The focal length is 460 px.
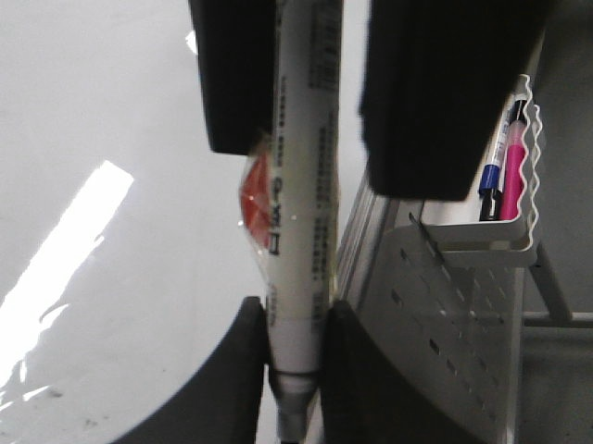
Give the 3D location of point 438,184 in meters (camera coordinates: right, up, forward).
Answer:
(0.024, 0.003, 0.078)

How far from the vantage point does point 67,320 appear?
204 mm

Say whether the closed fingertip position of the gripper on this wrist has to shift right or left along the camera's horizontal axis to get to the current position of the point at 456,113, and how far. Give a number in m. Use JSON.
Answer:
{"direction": "right", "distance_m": 0.026}

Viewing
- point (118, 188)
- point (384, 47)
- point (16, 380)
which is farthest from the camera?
point (118, 188)

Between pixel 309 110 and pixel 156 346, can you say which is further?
pixel 156 346

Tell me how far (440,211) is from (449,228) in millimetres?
25

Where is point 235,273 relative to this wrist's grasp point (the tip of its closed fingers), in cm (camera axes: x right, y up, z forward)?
(-3.0, -0.2, 11.2)

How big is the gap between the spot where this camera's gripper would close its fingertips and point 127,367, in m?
0.12

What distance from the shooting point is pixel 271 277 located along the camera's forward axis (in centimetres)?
10.3

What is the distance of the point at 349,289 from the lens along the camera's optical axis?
0.754 feet

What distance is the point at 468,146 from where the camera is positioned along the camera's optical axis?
7.7 cm

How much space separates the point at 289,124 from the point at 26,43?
0.27m

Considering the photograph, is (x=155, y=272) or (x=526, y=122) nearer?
(x=155, y=272)

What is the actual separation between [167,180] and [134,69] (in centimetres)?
8.9

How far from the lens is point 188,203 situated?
0.807 feet

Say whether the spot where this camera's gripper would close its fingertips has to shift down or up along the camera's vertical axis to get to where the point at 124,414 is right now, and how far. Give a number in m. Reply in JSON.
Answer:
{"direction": "down", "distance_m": 0.053}

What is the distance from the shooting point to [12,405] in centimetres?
18.3

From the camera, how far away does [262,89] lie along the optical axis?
11.8 centimetres

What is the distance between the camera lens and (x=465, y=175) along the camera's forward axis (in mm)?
79

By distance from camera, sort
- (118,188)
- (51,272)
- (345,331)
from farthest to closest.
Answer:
(118,188) > (51,272) > (345,331)

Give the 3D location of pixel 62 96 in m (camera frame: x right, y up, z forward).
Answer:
(-0.138, 0.063, 0.271)

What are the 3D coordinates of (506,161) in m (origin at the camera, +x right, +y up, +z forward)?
(0.200, 0.040, 0.439)

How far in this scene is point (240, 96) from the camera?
0.12m

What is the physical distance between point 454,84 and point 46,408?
0.642 feet

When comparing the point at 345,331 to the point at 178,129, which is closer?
the point at 345,331

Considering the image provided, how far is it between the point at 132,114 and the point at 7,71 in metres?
0.08

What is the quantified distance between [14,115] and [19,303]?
114mm
